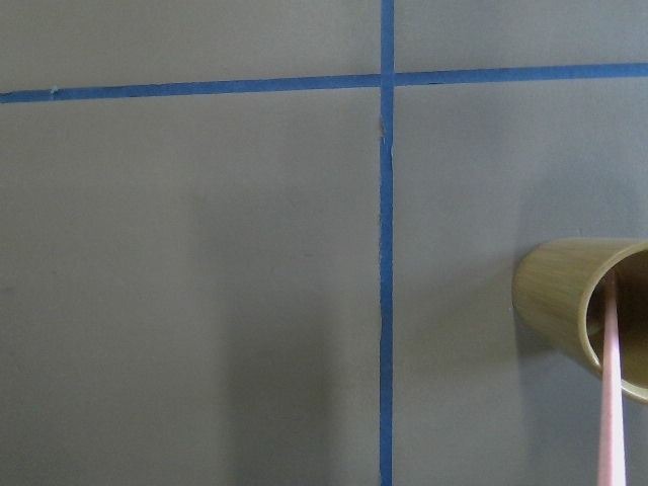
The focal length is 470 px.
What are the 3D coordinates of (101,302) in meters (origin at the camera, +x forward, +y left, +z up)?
(0.398, 0.190, -0.052)

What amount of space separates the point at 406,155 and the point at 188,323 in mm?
224

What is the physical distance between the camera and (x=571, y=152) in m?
0.350

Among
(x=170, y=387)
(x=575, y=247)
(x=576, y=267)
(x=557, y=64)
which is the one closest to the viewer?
(x=576, y=267)

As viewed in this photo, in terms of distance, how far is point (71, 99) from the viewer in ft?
1.302

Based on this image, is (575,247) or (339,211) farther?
(339,211)

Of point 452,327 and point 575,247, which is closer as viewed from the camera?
point 575,247

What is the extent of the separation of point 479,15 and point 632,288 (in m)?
0.228

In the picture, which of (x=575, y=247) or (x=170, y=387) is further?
(x=170, y=387)

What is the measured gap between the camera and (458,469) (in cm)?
36.5

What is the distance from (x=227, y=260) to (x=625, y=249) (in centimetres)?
27.6

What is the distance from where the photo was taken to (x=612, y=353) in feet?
0.762

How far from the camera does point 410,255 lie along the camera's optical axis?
1.202ft

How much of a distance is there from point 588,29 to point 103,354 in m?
0.464

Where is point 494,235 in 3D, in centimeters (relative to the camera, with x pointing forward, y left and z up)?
(35.8, -12.9, 0.5)

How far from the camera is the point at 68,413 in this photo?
404mm

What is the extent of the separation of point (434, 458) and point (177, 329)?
0.231 metres

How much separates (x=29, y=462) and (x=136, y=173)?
27.2 centimetres

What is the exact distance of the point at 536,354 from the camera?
35.6 cm

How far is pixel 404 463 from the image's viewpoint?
370 millimetres

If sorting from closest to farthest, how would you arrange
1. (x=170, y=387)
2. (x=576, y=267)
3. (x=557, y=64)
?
(x=576, y=267) → (x=557, y=64) → (x=170, y=387)

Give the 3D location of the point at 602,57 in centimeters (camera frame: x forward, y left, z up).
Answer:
(34.6, -20.6, 13.7)

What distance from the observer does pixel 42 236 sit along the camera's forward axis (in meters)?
0.404
